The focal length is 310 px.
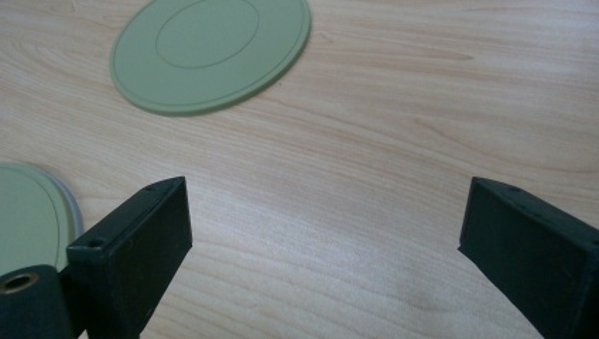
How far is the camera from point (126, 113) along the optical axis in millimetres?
213

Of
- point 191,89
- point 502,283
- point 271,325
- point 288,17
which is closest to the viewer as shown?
point 502,283

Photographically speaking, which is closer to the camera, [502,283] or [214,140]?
[502,283]

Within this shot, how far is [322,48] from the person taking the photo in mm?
217

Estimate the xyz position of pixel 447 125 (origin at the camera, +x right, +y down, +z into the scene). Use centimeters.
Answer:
(8.4, -2.6, 17.2)

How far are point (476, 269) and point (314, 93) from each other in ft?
0.430

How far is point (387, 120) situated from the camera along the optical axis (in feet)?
0.588

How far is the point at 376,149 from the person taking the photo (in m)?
0.171

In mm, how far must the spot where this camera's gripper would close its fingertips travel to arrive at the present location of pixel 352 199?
51

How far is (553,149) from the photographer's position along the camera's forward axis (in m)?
0.157

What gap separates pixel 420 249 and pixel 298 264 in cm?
5.8

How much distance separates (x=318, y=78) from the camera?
0.203 meters

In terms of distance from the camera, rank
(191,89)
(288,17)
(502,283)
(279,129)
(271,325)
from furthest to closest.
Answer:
(288,17) > (191,89) > (279,129) > (271,325) > (502,283)

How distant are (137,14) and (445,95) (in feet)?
0.857

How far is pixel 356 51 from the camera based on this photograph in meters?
0.210

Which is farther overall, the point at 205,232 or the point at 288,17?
the point at 288,17

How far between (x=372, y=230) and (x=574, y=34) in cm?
18.2

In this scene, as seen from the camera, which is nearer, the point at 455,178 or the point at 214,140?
the point at 455,178

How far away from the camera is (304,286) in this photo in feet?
0.470

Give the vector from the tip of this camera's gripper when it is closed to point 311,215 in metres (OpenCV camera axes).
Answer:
(-0.002, 0.015, 0.046)

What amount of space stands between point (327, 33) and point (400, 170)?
0.122 meters

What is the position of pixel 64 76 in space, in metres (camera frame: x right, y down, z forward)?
(-0.186, -0.074, 0.241)

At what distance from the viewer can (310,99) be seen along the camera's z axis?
195 millimetres

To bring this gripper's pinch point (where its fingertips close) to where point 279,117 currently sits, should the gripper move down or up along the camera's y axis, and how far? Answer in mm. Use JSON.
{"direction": "up", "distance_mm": 41}

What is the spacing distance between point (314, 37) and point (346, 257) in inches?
6.28

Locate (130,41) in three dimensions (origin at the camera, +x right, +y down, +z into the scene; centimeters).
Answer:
(-13.7, -10.6, 25.0)

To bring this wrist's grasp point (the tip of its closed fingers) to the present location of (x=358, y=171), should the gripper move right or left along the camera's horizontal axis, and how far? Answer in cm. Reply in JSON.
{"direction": "right", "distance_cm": 2.3}
